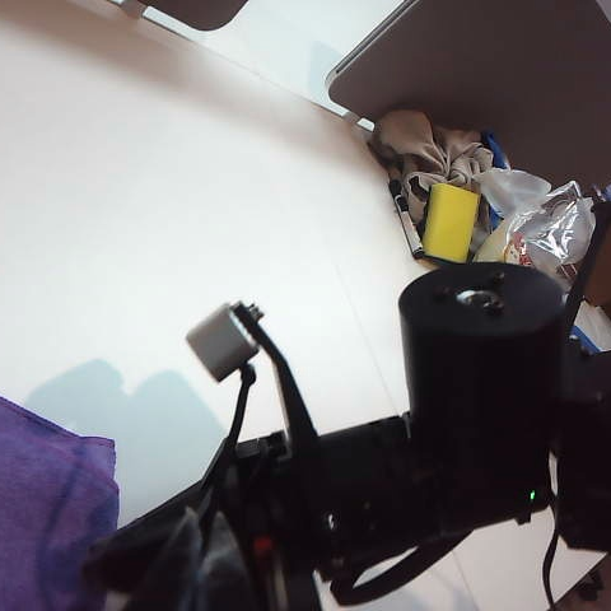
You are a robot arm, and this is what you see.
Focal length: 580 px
the yellow sponge longest dimension = 102 mm
width (the yellow sponge) = 71 mm
camera range to the yellow sponge = 830 mm
